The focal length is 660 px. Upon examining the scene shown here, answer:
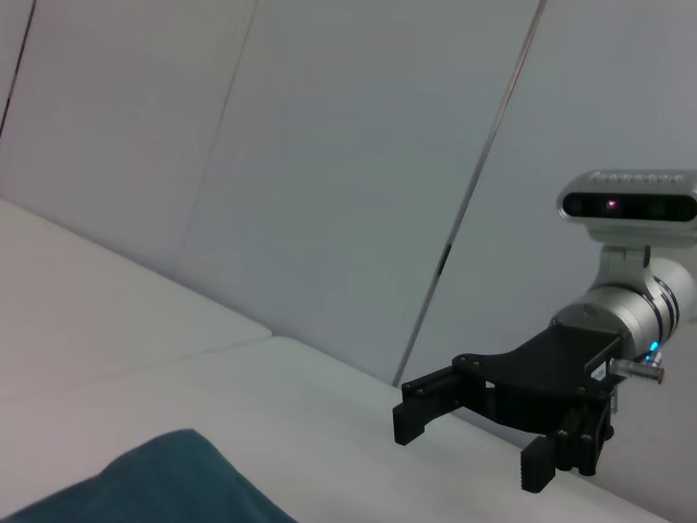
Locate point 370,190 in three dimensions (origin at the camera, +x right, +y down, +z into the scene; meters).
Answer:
(0.038, -0.099, 0.864)

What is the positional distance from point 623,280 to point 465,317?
366 millimetres

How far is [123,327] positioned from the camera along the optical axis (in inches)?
29.28

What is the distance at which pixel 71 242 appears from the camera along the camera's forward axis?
3.282ft

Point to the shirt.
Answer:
(164, 484)

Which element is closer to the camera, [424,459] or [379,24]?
[424,459]

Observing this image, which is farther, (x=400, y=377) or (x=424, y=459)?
(x=400, y=377)

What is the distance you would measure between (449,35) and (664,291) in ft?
1.521

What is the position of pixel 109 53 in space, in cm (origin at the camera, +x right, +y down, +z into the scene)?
(-35.3, -32.3, 101.9)

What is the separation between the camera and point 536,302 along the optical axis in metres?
0.791

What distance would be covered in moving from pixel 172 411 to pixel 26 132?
0.707 m

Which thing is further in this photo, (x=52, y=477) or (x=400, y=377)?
(x=400, y=377)

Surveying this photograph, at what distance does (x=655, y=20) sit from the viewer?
71.8 cm

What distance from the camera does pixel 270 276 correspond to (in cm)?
93.7

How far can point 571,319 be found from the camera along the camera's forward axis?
0.455m

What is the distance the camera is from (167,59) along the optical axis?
0.981 m

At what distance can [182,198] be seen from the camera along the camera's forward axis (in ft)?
3.242

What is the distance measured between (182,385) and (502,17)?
0.548 metres
